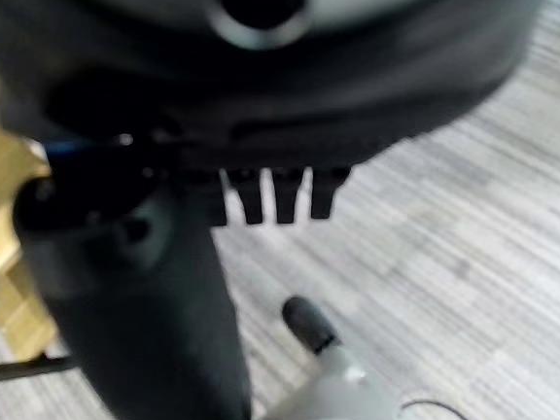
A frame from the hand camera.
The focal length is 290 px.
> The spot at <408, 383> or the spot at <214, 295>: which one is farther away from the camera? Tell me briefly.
The spot at <408, 383>.
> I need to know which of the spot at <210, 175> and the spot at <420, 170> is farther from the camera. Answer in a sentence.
The spot at <420, 170> is further away.
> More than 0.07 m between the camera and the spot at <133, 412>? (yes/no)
Yes
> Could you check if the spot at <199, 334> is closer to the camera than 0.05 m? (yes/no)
No
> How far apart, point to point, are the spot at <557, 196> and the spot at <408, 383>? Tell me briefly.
Looks like 0.434 m.
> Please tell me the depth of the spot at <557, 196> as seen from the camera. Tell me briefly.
Approximately 0.528 m.
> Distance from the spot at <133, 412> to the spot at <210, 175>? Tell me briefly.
Around 0.083 m, point to point.
